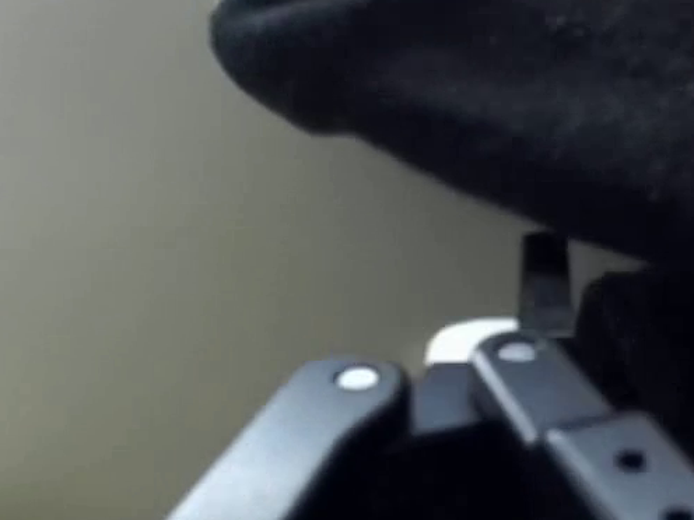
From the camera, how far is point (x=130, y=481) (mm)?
Roughly 238 millimeters from the viewpoint.

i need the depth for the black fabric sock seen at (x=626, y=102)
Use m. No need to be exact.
About 0.17 meters.

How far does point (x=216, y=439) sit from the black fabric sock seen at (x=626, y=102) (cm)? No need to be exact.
They're about 12 centimeters apart.

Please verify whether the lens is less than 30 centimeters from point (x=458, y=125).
yes

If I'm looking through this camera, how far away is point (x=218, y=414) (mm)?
Estimated at 234 millimeters.

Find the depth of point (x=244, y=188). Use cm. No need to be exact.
Depth: 24 centimeters.

